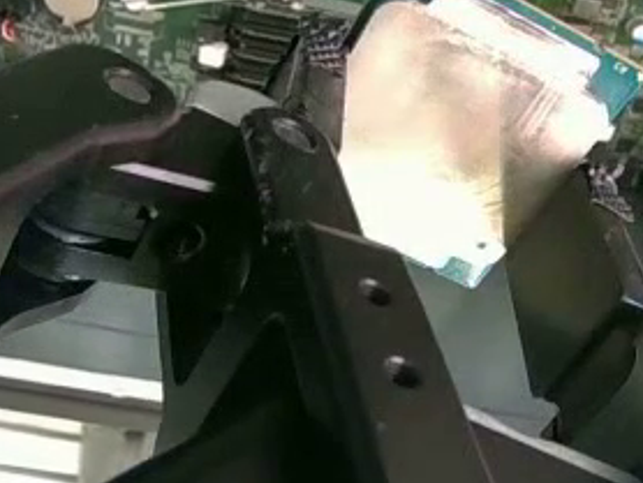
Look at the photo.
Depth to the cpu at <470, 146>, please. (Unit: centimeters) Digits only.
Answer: 14.2
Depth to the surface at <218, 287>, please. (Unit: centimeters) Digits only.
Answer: 11.1
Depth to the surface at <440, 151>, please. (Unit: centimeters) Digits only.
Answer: 14.2
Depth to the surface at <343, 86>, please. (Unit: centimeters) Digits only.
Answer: 13.7
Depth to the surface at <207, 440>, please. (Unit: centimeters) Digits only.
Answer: 7.7
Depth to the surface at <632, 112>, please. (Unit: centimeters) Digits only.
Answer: 34.7
